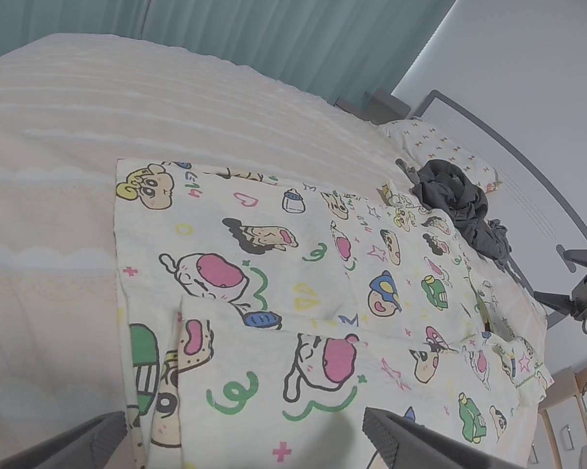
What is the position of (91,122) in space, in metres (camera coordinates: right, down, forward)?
(-0.196, -0.127, 0.204)

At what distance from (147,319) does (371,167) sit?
1.954ft

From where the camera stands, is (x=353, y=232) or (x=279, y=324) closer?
(x=279, y=324)

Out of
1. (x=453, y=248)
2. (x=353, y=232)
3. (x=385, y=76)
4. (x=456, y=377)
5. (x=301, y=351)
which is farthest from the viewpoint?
(x=385, y=76)

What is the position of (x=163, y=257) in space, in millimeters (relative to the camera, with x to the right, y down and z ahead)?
(-73, 11, 131)

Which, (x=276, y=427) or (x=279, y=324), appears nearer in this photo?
(x=276, y=427)

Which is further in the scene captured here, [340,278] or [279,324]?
[340,278]

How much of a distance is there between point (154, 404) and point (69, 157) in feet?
0.64

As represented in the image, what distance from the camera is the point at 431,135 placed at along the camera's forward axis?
146.8cm

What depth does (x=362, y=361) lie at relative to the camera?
0.12m

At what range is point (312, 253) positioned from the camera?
201mm

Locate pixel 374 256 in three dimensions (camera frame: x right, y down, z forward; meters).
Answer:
(0.083, 0.021, 0.258)

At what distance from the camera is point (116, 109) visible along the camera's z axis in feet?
0.81

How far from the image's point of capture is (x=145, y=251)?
127 mm

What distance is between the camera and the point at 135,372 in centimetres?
7.8

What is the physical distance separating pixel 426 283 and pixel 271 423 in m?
0.28

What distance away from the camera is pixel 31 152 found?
0.14 m

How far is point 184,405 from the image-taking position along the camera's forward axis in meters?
0.08

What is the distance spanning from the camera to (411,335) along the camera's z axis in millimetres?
204

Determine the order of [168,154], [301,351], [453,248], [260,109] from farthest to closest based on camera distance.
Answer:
[260,109] → [453,248] → [168,154] → [301,351]

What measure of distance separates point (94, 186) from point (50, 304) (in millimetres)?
97

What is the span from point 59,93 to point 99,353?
357 mm

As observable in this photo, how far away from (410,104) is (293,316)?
2131mm
